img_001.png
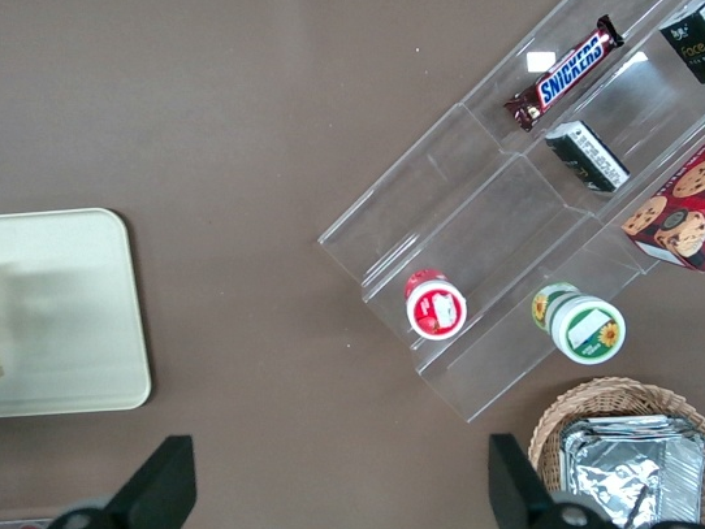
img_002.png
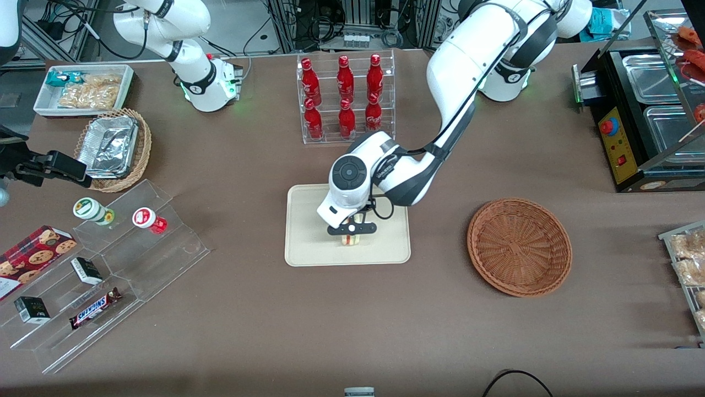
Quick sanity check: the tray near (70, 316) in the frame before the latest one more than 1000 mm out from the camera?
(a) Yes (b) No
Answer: (b)
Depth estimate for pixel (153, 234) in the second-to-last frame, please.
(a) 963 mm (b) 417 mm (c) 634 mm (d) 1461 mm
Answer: (c)
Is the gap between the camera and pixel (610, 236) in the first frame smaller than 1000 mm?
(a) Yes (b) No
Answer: (a)
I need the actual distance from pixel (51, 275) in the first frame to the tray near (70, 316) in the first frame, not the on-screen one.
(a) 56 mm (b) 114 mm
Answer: (a)
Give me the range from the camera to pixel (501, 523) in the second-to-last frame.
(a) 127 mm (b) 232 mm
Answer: (a)
